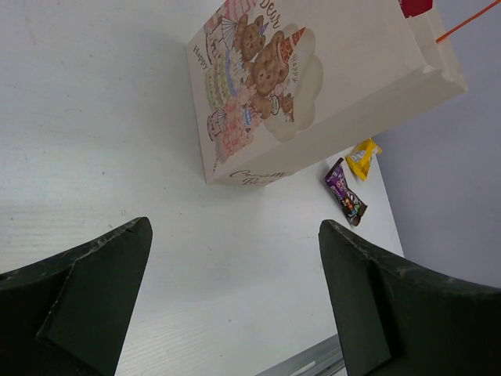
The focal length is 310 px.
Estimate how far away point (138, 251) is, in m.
0.134
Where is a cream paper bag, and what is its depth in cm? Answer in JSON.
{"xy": [298, 80], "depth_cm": 29.8}
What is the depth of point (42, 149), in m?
0.284
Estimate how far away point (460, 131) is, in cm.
69.2
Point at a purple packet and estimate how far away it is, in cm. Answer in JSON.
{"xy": [354, 207], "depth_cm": 59.2}
